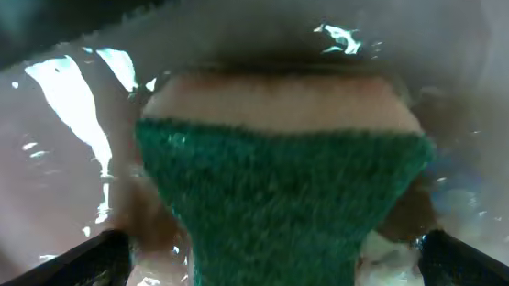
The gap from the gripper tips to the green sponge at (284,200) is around 3.6 cm.
